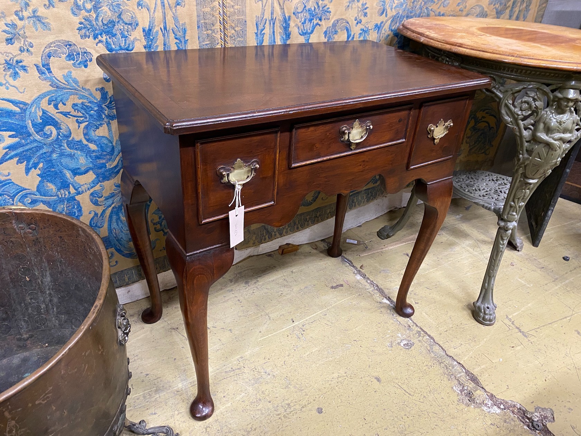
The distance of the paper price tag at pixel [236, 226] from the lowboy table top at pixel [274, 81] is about thirty-four centimetres.
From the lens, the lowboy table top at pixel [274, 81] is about one hundred thirty-eight centimetres away.
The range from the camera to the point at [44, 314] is one hundred fifty-two centimetres.
